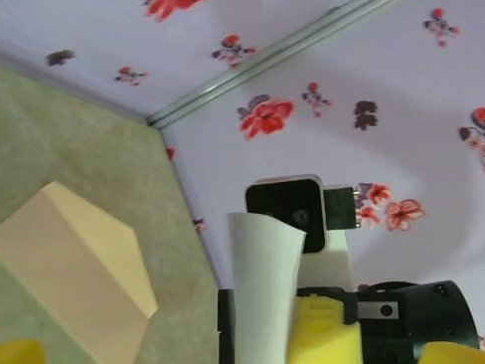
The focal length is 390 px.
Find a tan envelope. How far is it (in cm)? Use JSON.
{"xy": [73, 273], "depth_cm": 44.2}
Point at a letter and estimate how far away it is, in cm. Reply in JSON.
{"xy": [264, 313], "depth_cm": 12.6}
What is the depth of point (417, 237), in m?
0.714
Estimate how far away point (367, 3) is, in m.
0.716
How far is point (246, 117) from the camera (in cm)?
81.3
